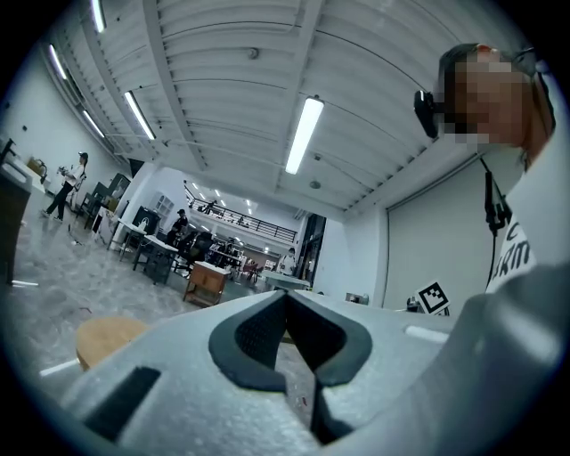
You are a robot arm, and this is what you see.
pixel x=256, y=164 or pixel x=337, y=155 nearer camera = Pixel x=337, y=155.
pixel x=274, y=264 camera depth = 5.06 meters.
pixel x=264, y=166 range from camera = 2.60 meters.
